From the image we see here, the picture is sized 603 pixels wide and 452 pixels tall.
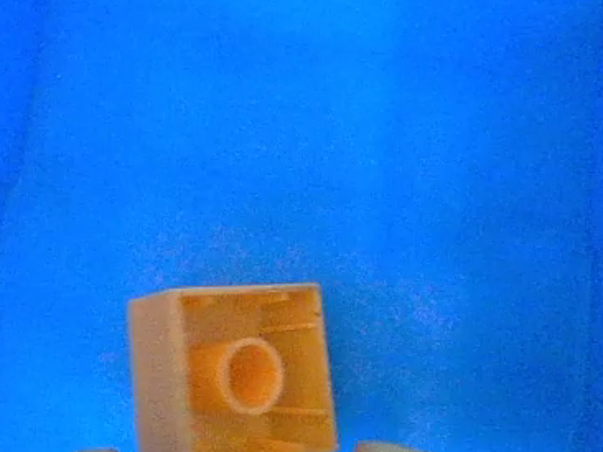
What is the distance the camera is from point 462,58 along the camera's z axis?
0.158m

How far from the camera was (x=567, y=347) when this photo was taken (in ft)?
0.485

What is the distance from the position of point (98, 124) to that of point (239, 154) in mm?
35

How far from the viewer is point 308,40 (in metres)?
0.157

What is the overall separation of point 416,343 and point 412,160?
0.042 meters

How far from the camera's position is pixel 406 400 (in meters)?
0.144

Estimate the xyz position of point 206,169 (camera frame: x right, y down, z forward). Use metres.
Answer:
(-0.022, -0.013, 0.150)

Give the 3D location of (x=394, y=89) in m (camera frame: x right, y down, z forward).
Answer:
(0.022, -0.032, 0.156)

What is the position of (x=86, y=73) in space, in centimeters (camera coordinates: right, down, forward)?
(-5.2, -3.7, 15.2)

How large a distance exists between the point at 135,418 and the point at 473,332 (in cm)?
7.7

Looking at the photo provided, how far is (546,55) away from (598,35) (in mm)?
14

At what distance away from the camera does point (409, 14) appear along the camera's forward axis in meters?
0.160

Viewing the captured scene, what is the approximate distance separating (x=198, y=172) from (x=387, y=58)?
2.08 inches

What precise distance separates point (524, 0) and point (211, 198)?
0.089m

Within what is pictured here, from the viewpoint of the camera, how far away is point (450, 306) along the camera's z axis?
148 millimetres

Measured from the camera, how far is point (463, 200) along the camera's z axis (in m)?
0.152

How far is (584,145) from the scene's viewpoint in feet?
0.514

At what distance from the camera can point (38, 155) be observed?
0.148m
